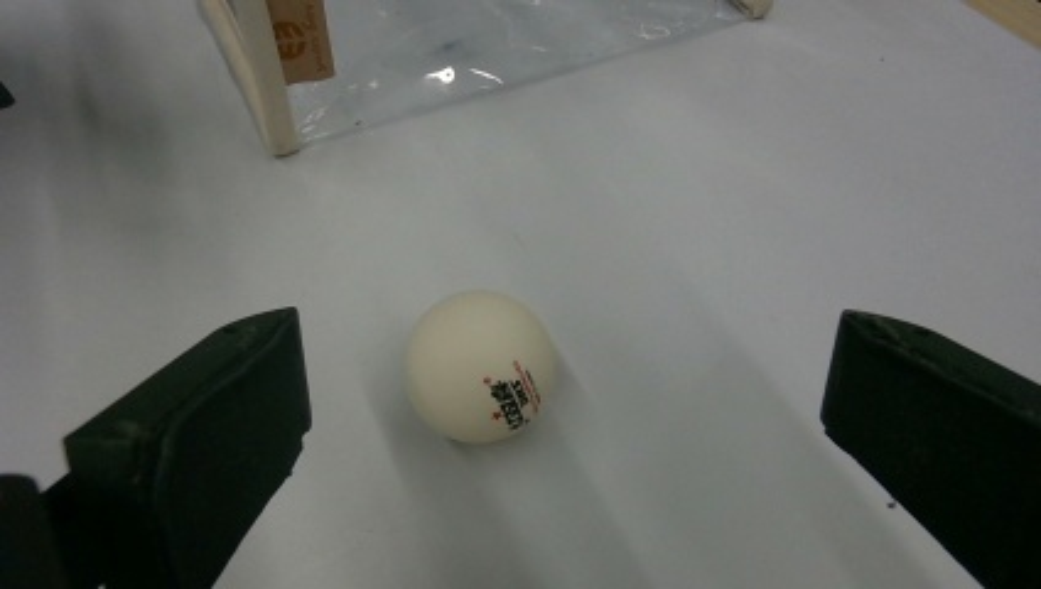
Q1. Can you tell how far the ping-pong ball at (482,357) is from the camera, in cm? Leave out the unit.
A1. 12.6

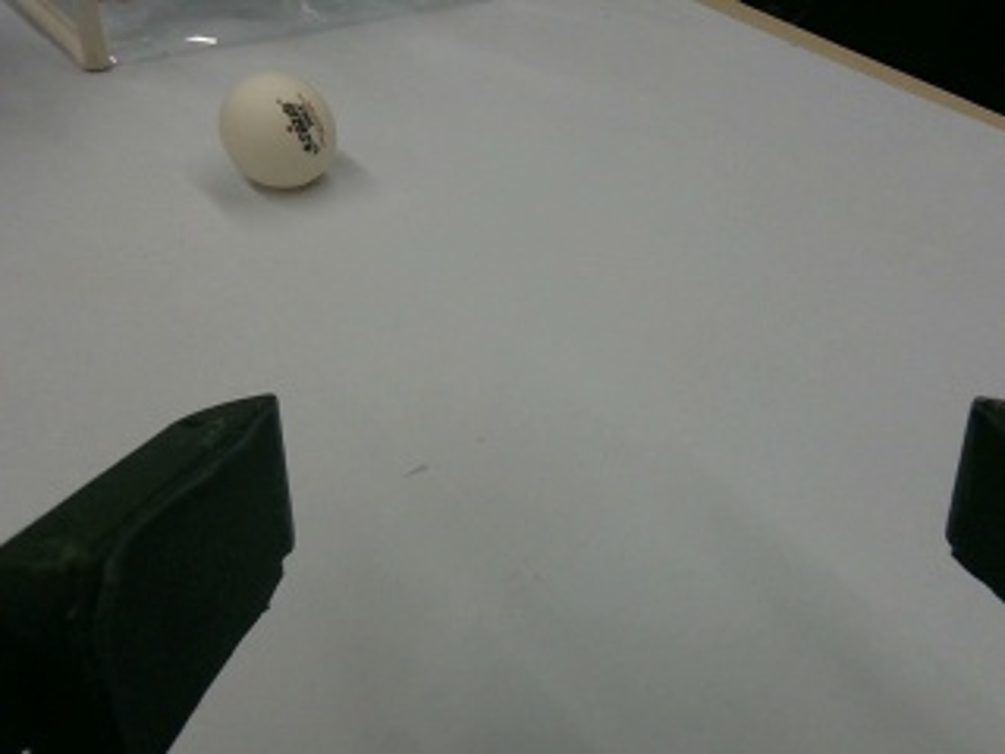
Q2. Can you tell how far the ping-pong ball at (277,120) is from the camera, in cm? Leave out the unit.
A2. 23.0

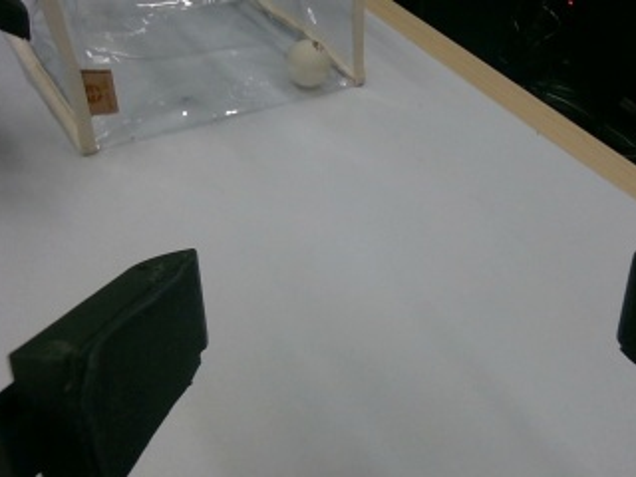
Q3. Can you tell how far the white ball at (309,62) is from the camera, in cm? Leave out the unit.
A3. 38.0

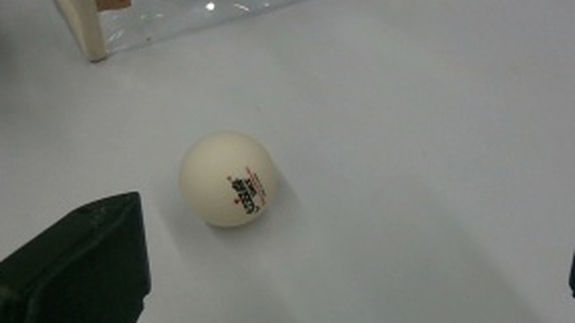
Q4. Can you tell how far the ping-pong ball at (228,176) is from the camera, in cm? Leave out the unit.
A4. 16.7

